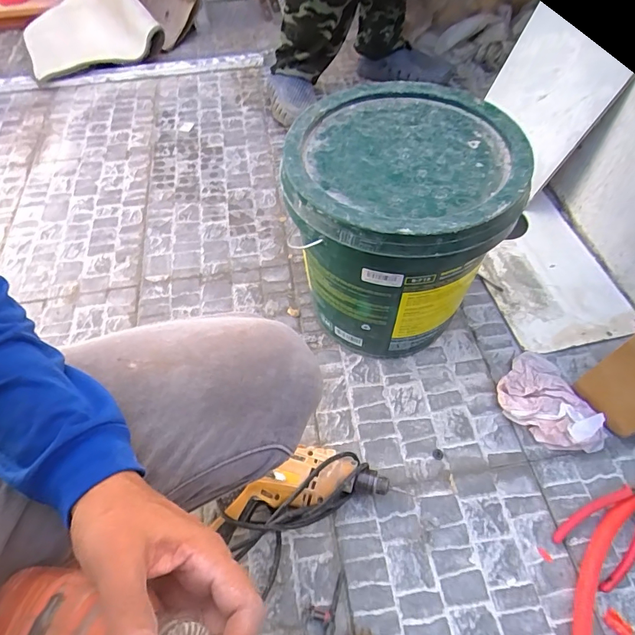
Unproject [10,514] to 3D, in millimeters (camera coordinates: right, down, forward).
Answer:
(-215, 138, 294)

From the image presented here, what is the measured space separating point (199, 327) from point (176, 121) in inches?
39.66

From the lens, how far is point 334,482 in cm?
56.7

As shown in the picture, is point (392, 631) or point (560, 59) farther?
point (560, 59)

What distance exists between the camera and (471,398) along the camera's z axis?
685 millimetres

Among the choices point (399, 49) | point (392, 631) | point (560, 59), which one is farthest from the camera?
point (399, 49)

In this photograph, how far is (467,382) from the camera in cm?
70.1

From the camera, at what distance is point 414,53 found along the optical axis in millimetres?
1156

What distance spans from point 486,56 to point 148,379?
1366 mm

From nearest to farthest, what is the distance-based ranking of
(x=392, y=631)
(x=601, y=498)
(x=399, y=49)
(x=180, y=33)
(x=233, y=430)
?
(x=233, y=430), (x=392, y=631), (x=601, y=498), (x=399, y=49), (x=180, y=33)

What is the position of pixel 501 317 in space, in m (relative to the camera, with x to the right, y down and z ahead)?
(0.336, 0.001, 0.766)

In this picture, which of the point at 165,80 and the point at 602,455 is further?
the point at 165,80

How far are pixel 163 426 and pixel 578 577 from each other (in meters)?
0.562

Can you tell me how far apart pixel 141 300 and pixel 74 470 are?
0.613 m

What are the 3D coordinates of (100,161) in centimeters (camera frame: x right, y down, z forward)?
(-54.9, -39.3, 106.3)

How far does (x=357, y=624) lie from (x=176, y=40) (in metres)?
1.552

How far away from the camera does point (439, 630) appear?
0.518m

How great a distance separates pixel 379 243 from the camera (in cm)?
45.3

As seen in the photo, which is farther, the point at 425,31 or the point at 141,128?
the point at 425,31

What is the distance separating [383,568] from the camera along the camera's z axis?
0.556m

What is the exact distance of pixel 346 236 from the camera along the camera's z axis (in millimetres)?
463

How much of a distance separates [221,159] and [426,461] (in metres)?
0.844

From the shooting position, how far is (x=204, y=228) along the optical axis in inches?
36.54
